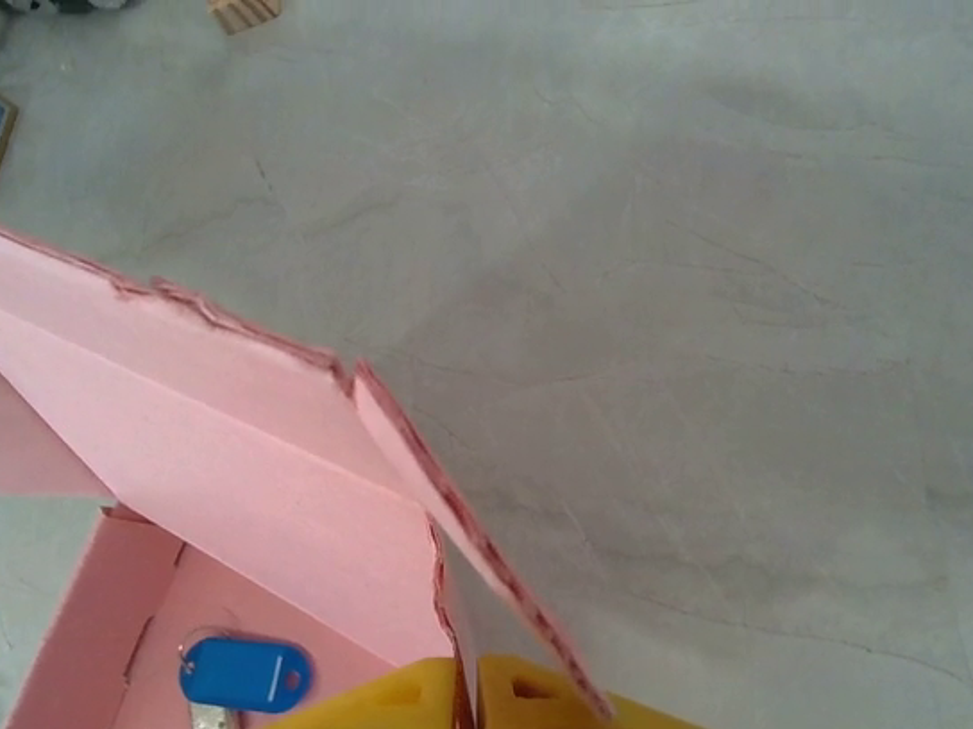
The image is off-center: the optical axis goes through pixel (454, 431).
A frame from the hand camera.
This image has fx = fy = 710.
Q1. What translation vector, in mm, points from the camera to the blue tag? Axes: x forward, y left, z up.
A1. (238, 72, -83)

